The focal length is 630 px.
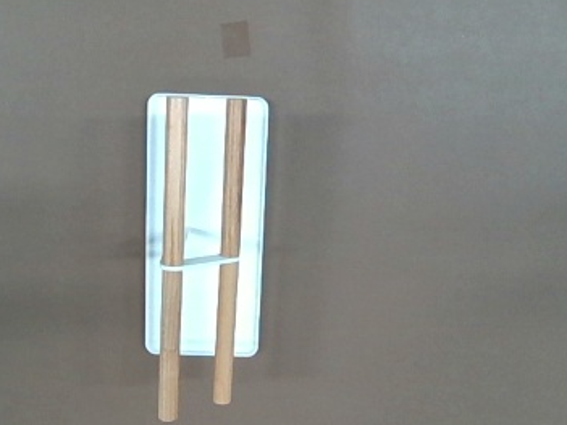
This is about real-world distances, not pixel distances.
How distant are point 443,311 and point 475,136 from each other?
0.541 ft

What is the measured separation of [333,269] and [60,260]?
0.825 feet

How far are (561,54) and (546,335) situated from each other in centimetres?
26.2

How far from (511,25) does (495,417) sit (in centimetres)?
37.2

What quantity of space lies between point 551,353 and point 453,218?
16.9 centimetres

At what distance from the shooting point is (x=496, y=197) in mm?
590

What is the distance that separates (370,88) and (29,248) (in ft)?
1.110

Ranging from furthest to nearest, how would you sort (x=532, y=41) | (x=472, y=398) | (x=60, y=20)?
1. (x=472, y=398)
2. (x=532, y=41)
3. (x=60, y=20)

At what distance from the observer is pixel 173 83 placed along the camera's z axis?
21.37 inches

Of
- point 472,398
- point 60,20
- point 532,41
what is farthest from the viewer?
point 472,398

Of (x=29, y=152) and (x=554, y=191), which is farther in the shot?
(x=554, y=191)

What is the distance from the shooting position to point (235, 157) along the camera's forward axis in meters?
0.453

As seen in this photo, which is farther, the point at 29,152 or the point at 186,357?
the point at 186,357

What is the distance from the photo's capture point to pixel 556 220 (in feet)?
1.967

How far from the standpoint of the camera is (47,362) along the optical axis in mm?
573

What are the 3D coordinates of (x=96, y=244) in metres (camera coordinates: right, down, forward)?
(-0.172, 0.030, 0.559)

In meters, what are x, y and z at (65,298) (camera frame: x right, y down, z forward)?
(-0.203, 0.080, 0.564)

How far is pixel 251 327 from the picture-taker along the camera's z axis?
58.5 cm

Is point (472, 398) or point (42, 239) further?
point (472, 398)

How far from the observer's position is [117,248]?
0.562m

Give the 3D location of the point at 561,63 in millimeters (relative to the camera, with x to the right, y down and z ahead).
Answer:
(244, -131, 575)

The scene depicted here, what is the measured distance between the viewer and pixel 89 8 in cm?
52.5

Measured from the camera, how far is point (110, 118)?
1.779ft
